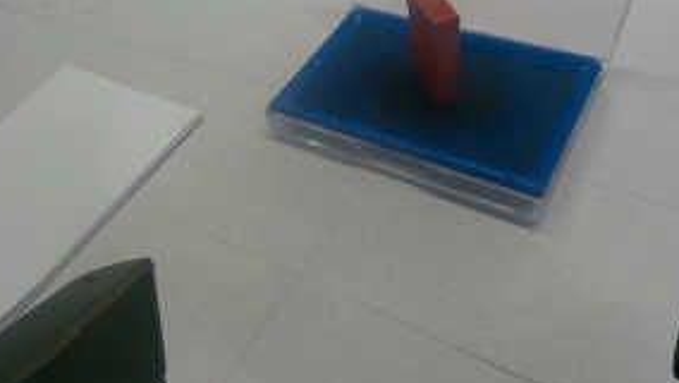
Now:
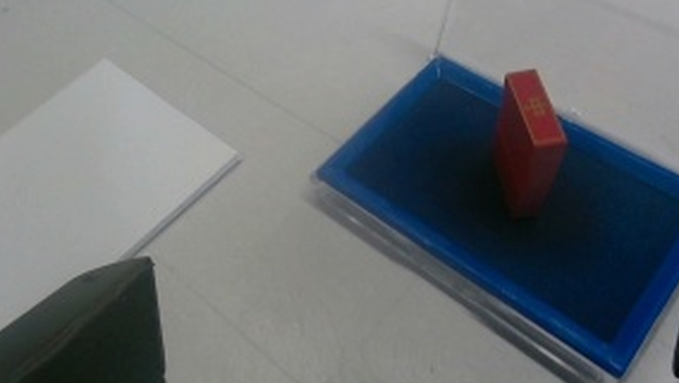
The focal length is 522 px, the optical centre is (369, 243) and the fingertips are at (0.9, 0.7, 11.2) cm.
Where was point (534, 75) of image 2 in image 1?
out of view
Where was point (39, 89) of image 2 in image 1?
[8, 101]
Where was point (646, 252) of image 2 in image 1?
[546, 109]
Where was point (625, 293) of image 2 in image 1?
[534, 139]
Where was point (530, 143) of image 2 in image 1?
[432, 24]
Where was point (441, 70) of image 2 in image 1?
[360, 16]
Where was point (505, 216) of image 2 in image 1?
[431, 106]
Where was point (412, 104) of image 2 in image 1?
[341, 43]
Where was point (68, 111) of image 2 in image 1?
[39, 110]
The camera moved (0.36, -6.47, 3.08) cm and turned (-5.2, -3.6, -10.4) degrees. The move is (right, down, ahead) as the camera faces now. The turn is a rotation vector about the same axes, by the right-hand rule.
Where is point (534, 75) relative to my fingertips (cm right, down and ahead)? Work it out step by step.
Same point in image 1: out of view, so can't triangulate
Estimated depth ~ 17.1 cm
Right of the camera = (x - centre x) * depth / focal length = (534 - 369) * 17.1 / 522 = 5.4 cm
Down from the camera = (y - centre y) * depth / focal length = (75 - 243) * 17.1 / 522 = -5.5 cm
From the fingertips = (right, down, depth) - fingertips = (5.4, -5.5, 17.1) - (0.9, 0.7, 11.2) = (4.5, -6.2, 5.9) cm
If I closed now, would that point be between the fingertips? no
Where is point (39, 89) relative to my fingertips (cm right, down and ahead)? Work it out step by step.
Same point in image 1: (8, 101)
Lens distortion: small
Without the rotation = (8, 101) rotated by (5.2, 3.6, 10.4) degrees = (78, -5)
Parallax in y = -5 - 89 = -94 px
Pixels from centre = -5 - 243 = -248 px
Depth = (focal length * move down - pixels from centre * move ahead) / parallax = (522 * (-6.47) - (-248) * 3.08) / (-94) = (-3377.34 - (-763.84)) / (-94) = -2613.5 / (-94) = 27.8 cm
Right of the camera ~ -17.7 cm
Down from the camera ~ -8.3 cm
From the fingertips = (right, down, depth) - fingertips = (-17.7, -8.3, 27.8) - (0.9, 0.7, 11.2) = (-18.6, -9.0, 16.6) cm
If I closed now, would that point be between the fingertips? no
